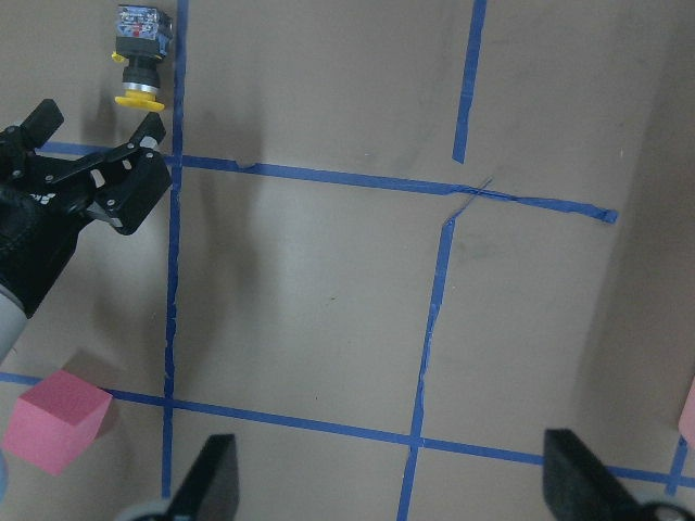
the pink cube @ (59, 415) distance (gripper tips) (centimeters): 40
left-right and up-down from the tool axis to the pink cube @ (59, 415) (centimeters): 27 to the left and 11 down
